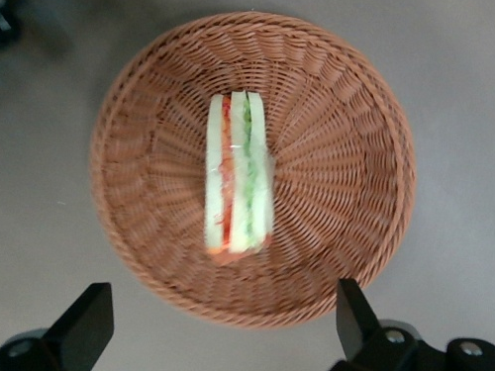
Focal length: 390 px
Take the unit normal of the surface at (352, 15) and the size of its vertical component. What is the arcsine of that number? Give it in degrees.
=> 90
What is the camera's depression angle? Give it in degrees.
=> 72
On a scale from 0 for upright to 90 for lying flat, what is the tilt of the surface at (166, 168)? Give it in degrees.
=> 89
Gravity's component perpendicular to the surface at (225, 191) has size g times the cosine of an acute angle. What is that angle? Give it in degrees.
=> 45
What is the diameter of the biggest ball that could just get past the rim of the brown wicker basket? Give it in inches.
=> 10.8
